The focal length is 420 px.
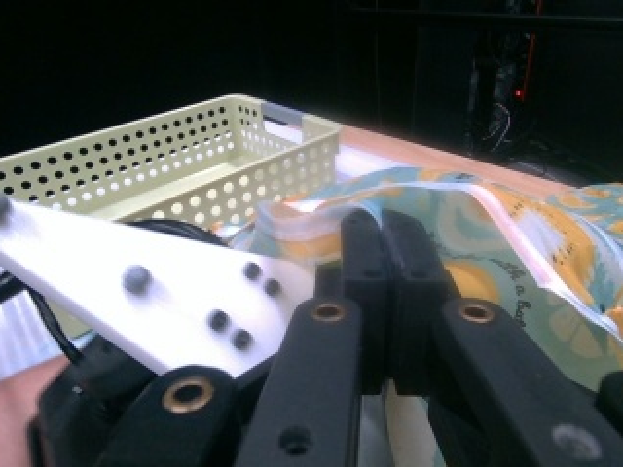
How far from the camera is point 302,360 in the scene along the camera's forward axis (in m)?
0.062

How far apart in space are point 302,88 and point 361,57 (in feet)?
0.767

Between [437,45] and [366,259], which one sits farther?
[437,45]

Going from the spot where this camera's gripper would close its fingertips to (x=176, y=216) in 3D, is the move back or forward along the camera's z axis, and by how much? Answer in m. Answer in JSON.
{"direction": "forward", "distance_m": 0.212}

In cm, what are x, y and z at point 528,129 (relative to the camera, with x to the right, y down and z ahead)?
(98.7, -47.4, 184.6)

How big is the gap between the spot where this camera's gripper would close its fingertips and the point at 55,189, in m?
0.435

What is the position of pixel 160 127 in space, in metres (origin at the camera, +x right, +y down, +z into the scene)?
(-0.171, -0.122, 0.497)

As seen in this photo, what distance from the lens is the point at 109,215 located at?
0.469m

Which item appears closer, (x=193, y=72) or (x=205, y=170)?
(x=205, y=170)

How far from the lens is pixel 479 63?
1.716 meters

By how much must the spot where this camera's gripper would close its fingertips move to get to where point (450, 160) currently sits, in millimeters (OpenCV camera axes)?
(165, -104, 430)

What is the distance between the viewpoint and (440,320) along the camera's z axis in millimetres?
71

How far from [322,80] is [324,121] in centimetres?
115.0

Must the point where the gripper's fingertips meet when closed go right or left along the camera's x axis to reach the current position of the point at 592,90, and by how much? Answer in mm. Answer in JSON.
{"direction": "right", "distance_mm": 1049}

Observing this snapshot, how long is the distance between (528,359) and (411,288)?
0.025 metres

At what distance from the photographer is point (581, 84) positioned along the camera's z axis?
1559 millimetres

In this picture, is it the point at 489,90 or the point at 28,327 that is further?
the point at 489,90

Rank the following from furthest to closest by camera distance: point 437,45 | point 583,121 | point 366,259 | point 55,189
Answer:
1. point 583,121
2. point 437,45
3. point 55,189
4. point 366,259

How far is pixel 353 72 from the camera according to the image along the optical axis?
1492 mm

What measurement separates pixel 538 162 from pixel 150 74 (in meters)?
1.566

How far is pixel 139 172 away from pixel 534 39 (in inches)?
71.82

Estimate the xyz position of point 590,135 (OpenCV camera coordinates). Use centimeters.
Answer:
(109.4, -38.5, 156.8)

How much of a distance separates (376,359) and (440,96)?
155.4 cm

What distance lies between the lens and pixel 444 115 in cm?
152.5

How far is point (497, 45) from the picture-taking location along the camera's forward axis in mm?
1745

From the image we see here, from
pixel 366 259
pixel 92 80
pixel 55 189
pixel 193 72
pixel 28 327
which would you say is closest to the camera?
pixel 366 259

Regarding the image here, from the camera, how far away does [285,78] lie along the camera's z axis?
1.362 meters
